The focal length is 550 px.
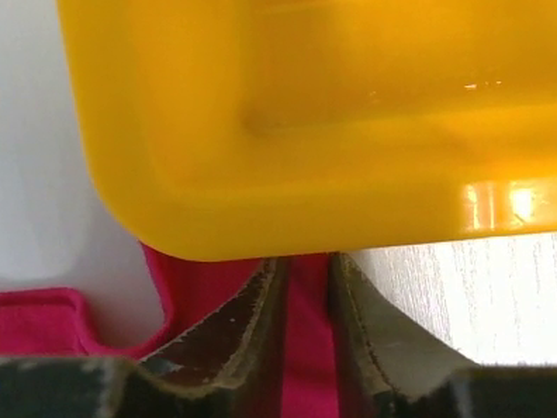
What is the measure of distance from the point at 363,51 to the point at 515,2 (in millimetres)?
40

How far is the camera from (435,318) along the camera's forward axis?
15.9 centimetres

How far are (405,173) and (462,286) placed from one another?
8.0 cm

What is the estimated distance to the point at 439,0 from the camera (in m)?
0.14

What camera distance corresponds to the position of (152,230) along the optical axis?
95mm

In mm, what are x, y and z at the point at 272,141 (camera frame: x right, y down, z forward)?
(-2, -17, 137)

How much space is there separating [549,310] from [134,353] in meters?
0.12

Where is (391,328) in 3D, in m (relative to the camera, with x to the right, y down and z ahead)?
(0.019, 0.020, 0.092)

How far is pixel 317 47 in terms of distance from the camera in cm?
14.1

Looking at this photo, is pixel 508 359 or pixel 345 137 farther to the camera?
pixel 508 359

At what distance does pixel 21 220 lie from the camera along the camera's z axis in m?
0.17

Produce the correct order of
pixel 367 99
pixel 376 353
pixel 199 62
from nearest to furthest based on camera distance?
pixel 376 353, pixel 199 62, pixel 367 99

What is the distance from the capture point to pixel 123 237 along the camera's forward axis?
0.16m

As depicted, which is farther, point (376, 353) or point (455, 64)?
point (455, 64)

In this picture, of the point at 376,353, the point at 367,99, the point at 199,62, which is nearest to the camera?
the point at 376,353

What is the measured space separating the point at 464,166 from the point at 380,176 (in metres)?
0.01

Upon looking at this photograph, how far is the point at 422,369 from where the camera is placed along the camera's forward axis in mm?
73

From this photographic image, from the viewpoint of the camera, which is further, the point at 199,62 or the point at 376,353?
the point at 199,62

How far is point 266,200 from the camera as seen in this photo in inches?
3.55

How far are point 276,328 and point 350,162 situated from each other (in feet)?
0.11

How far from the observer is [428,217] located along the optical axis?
0.282 feet

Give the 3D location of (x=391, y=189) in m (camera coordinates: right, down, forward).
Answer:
(0.018, -0.003, 0.086)

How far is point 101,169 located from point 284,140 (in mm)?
54
